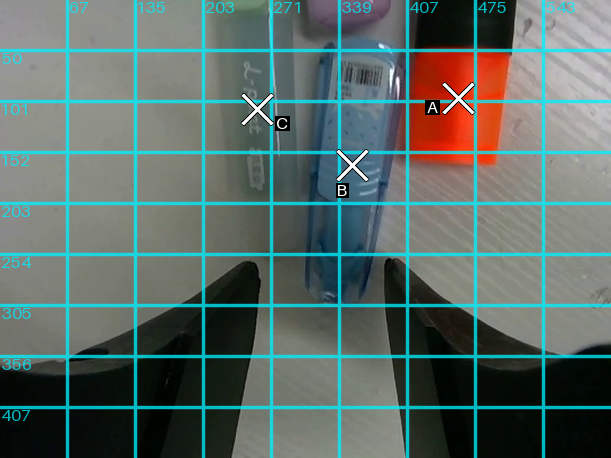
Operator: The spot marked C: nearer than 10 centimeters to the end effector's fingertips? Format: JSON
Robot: {"value": true}
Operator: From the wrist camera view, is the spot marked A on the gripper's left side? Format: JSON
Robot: {"value": false}
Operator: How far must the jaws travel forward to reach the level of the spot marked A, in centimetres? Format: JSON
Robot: {"value_cm": 2.4}
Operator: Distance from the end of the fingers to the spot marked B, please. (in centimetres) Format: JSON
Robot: {"value_cm": 3.9}
